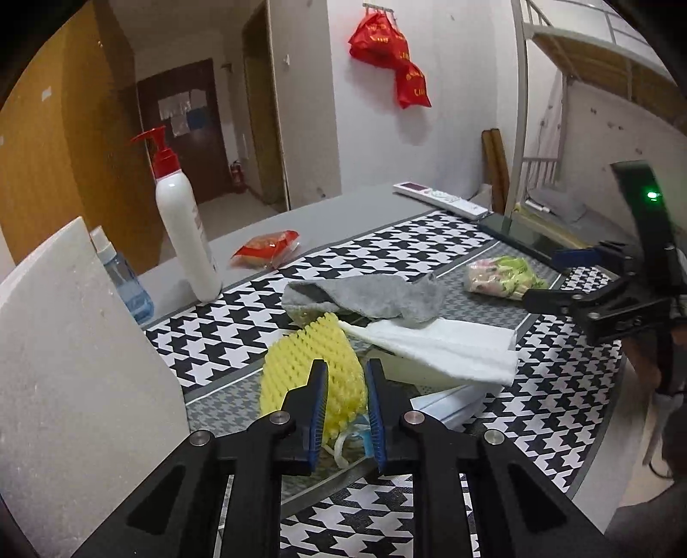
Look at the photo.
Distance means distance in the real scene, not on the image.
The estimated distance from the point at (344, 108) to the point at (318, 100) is 19.0 cm.
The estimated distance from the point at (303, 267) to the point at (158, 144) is 22.0 cm.
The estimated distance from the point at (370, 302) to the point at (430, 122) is 164.7 cm.
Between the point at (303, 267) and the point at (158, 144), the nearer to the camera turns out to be the point at (158, 144).
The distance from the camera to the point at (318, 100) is 110.2 cm.
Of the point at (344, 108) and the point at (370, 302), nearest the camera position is the point at (370, 302).
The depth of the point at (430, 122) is 133.1 cm.
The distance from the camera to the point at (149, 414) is 12.2 cm.
